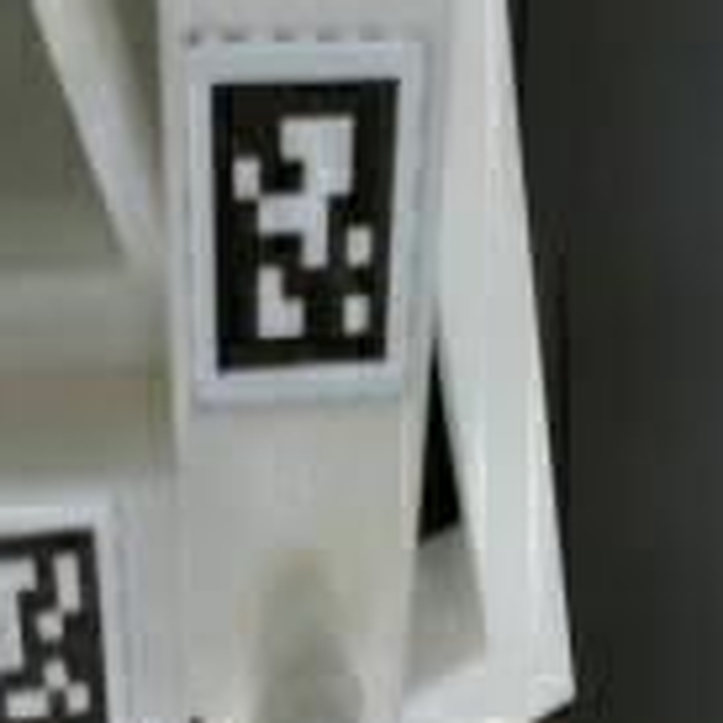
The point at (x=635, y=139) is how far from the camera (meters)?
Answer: 0.209
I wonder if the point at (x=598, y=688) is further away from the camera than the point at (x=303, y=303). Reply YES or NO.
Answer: YES
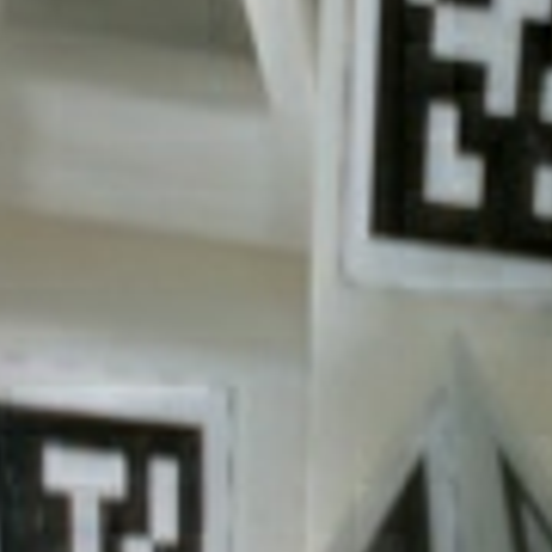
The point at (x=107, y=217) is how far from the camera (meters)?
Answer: 0.102
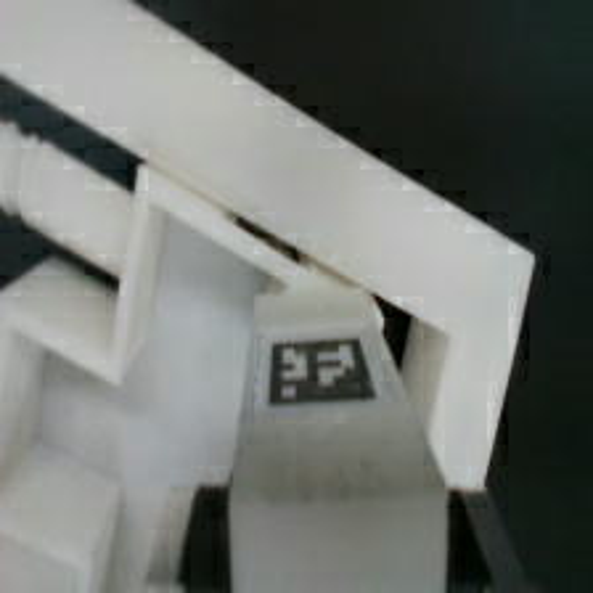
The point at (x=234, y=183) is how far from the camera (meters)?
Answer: 0.115
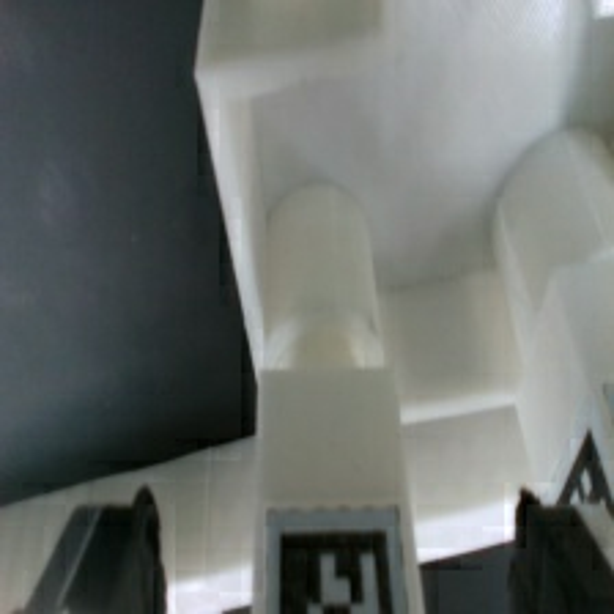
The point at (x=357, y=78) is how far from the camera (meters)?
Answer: 0.107
